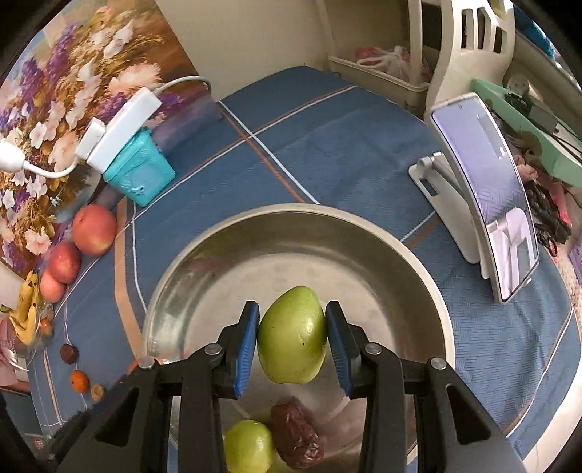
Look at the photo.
[INFO] camera-to-green fruit near (292, 335) distance: 10cm.
[INFO] camera-to-point at (411, 114) distance: 22cm.
[INFO] camera-to-stand near (456, 216) distance: 15cm.
[INFO] camera-to-dark brown date near (298, 433) distance: 11cm.
[INFO] camera-to-point at (451, 311) distance: 13cm.
[INFO] camera-to-point at (121, 165) distance: 19cm.
[INFO] straight-line distance the stand near (456, 216) to the point at (309, 143): 17cm.
